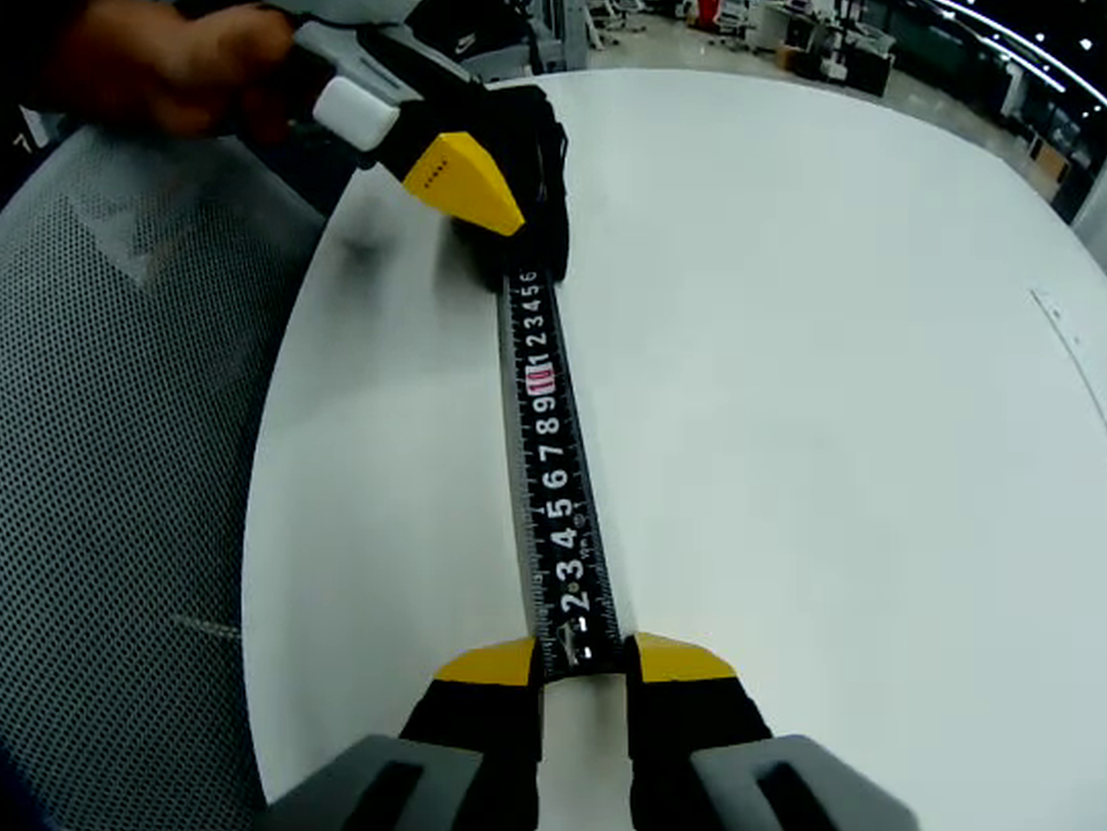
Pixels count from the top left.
What's the minimum gripper opening that fits around the black tape measure located at column 578, row 633, in meters? Answer: 0.024 metres
I want to know how far the black tape measure located at column 578, row 633 is from the camera. Measure in meters. Answer: I'd estimate 0.115 metres.
